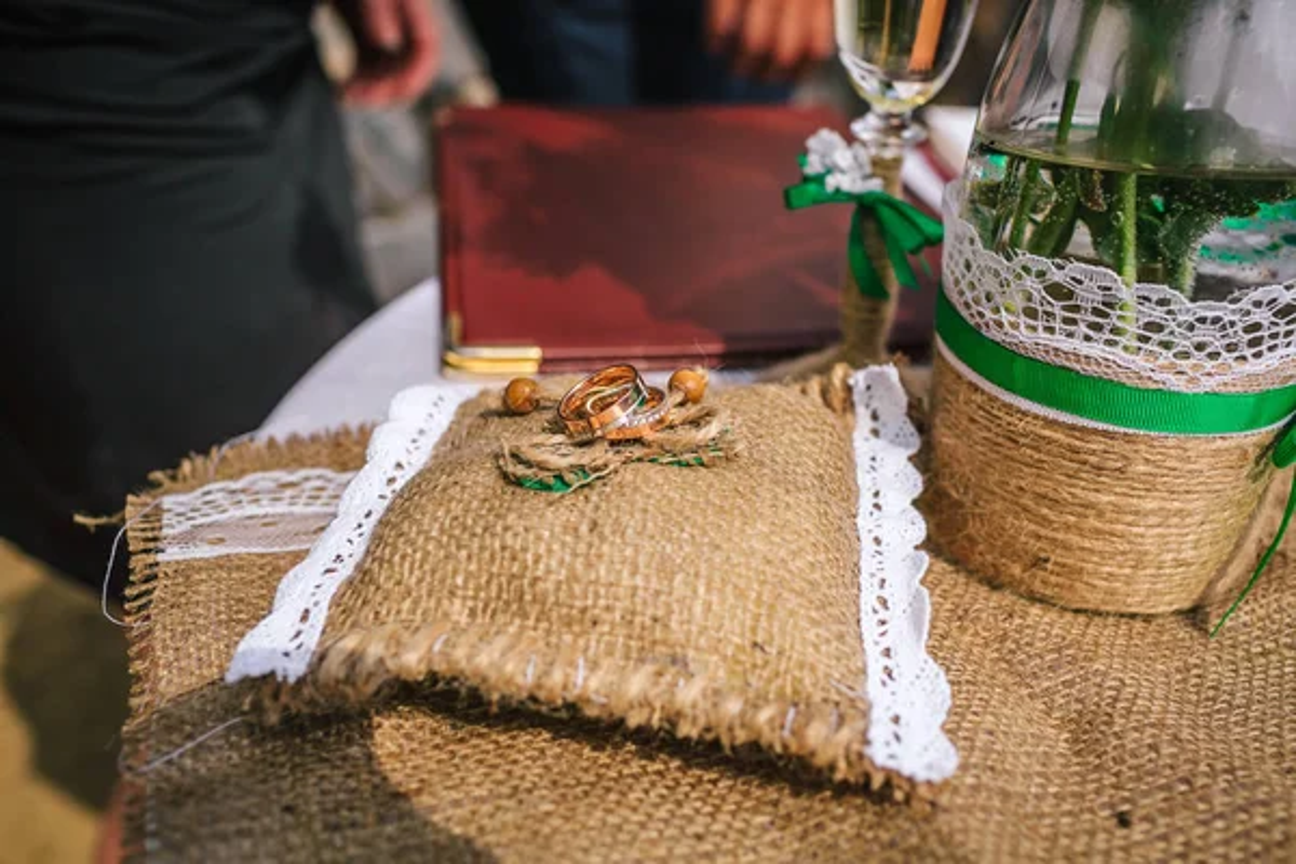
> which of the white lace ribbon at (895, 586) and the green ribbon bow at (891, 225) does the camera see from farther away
The green ribbon bow
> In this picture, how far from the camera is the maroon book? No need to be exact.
52 centimetres
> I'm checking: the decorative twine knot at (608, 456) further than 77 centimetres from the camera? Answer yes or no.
No
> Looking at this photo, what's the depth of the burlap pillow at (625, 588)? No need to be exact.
29 centimetres
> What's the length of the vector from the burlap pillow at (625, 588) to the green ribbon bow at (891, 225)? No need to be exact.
15 centimetres
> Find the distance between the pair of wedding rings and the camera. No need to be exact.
32 centimetres
